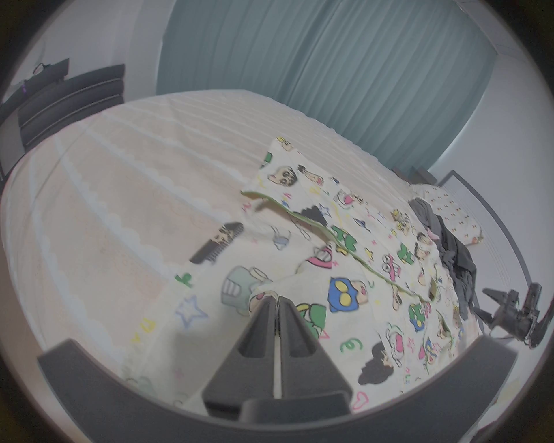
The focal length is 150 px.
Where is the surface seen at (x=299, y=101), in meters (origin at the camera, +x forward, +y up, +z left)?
(1.127, 1.082, -0.210)

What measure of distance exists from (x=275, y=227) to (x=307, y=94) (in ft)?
4.821

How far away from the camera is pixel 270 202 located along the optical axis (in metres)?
0.196

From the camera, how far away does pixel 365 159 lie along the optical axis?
2.436ft

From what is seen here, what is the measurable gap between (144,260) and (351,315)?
0.663ft

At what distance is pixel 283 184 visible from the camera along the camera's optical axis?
0.208 m

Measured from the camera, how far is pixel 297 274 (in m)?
0.138

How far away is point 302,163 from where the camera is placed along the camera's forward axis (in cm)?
31.2

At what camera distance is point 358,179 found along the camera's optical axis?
1.372ft

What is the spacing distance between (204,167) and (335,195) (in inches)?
9.42

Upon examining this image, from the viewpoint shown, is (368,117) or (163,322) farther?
(368,117)

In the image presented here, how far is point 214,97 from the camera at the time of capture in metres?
0.498

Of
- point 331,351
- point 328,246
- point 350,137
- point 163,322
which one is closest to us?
point 163,322

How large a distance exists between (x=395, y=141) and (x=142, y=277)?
6.066 feet

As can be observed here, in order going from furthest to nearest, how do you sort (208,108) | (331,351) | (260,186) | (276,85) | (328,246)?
1. (276,85)
2. (208,108)
3. (260,186)
4. (328,246)
5. (331,351)

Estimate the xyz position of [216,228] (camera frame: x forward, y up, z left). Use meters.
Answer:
(0.143, -0.007, 0.059)

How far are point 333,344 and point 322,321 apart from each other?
0.027 m

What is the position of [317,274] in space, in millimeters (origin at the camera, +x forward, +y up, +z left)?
(139, -53, -41)

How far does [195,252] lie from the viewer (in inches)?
4.64

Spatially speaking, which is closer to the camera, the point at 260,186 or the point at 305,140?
the point at 260,186

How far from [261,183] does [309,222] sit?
8.5cm

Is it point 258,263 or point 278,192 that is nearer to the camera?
point 258,263

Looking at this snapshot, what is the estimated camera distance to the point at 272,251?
14.9 centimetres
